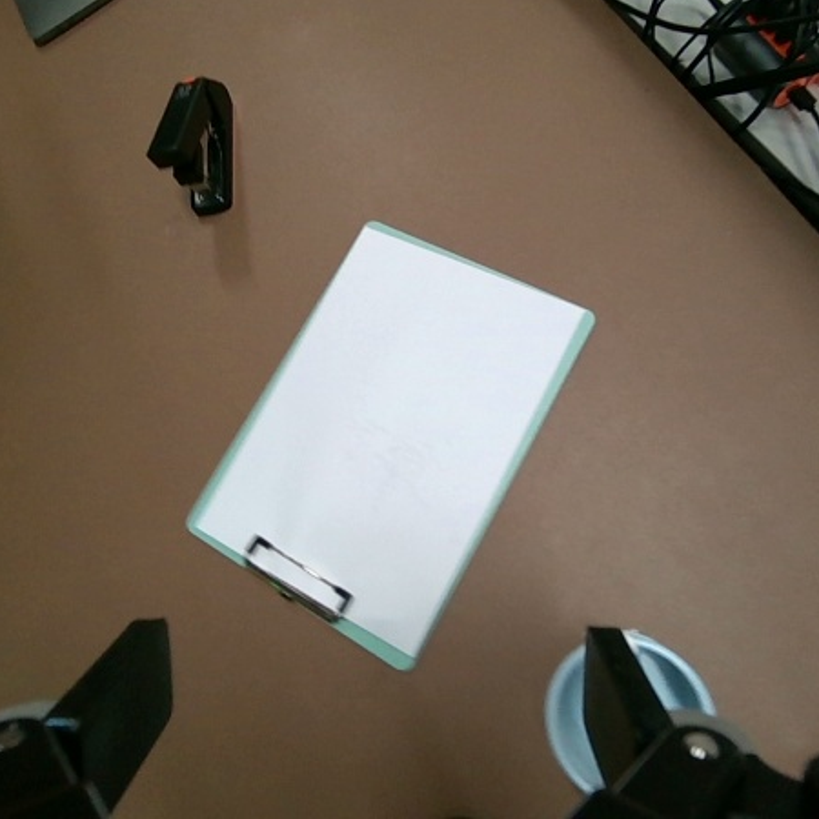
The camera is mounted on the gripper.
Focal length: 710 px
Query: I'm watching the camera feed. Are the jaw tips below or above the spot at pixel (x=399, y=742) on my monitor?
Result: In the 2D image, the jaw tips are above the spot at pixel (x=399, y=742).
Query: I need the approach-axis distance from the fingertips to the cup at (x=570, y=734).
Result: It's 0.234 m.
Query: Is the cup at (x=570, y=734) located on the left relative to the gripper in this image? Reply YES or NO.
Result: NO
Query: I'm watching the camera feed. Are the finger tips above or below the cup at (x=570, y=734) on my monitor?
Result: In the picture, the finger tips are above the cup at (x=570, y=734).
